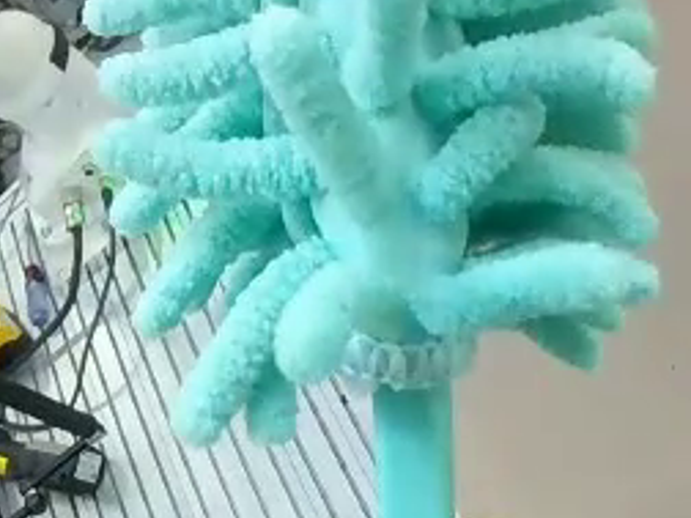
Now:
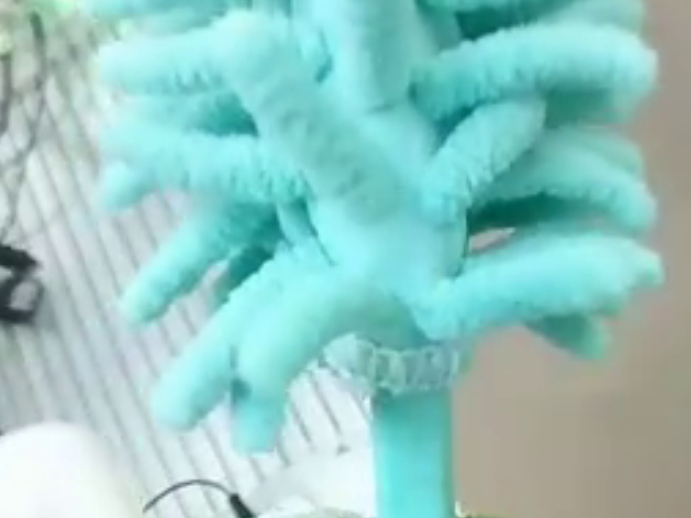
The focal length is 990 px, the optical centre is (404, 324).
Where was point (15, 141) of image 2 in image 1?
[82, 315]
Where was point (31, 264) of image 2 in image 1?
[95, 429]
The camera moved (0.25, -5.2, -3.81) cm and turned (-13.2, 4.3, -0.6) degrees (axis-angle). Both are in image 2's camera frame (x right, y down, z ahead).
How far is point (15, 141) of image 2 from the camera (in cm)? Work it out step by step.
In image 1: (82, 315)
Lens distortion: too large to triangulate
Depth by eye ≈ 110.0 cm
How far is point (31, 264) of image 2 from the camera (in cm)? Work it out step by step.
In image 1: (95, 429)
Lens distortion: too large to triangulate
Depth by eye ≈ 92.6 cm
